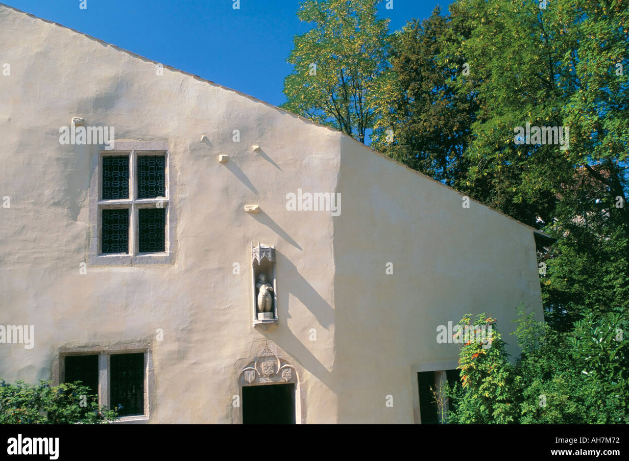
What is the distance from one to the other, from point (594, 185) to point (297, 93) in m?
14.6

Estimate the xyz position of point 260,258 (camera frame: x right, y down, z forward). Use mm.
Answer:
(-1020, 536, 10580)

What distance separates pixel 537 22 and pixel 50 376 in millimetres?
15499

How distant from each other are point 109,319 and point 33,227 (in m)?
2.18

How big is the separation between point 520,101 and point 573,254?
14.9 feet

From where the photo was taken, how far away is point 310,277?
1089cm

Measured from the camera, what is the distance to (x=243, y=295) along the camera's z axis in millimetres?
10601

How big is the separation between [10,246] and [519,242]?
11196 millimetres

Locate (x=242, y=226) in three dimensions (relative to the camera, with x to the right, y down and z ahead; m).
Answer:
(-1.40, -0.08, 10.87)

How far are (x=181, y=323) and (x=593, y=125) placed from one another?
10.4 meters

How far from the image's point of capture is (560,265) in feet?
50.2

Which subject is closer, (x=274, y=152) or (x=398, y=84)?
(x=274, y=152)

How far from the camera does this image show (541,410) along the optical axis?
9891mm

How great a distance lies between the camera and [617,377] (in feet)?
32.8

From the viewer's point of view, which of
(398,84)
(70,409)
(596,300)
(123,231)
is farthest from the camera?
(398,84)

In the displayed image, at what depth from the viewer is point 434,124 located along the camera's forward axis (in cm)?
2188

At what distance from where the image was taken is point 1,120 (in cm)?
1038

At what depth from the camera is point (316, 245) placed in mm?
11049

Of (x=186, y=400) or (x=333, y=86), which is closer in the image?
(x=186, y=400)

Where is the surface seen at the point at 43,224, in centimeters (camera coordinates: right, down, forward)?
(-495, -11, 1019)

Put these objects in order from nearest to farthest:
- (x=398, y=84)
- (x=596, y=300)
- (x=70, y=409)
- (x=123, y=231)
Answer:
(x=70, y=409) → (x=123, y=231) → (x=596, y=300) → (x=398, y=84)

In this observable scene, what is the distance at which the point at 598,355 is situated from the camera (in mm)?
10198

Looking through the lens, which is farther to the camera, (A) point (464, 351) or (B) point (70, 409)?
(A) point (464, 351)
